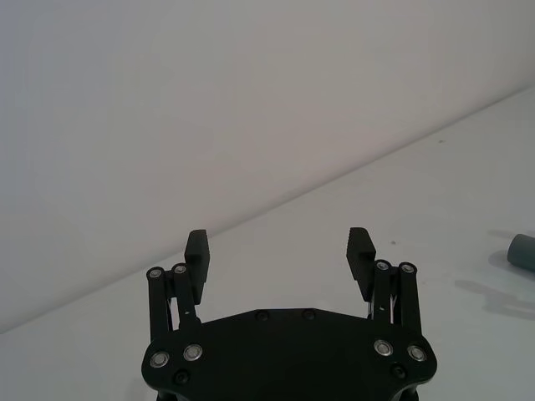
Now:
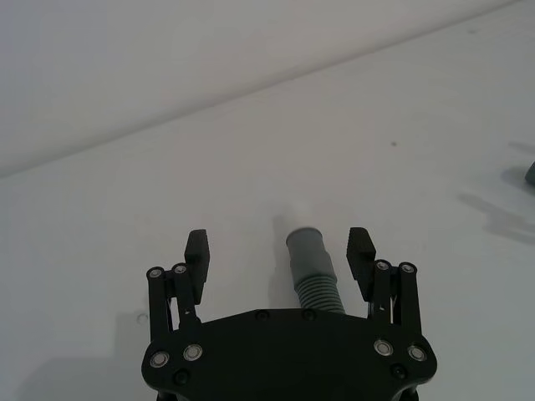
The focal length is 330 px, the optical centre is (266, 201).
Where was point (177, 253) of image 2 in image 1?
hidden
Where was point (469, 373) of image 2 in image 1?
out of view
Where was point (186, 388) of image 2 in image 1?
on the gripper
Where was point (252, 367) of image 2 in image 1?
on the gripper
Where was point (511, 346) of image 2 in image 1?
out of view
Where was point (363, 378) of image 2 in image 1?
on the gripper
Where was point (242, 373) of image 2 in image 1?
on the gripper
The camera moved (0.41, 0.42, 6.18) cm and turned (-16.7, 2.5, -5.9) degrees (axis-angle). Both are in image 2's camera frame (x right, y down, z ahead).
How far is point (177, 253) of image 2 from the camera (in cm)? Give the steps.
Same point in image 1: hidden, so can't triangulate
Depth: about 23.1 cm
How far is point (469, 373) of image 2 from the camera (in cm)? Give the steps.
Same point in image 1: out of view, so can't triangulate
Depth: about 17.2 cm
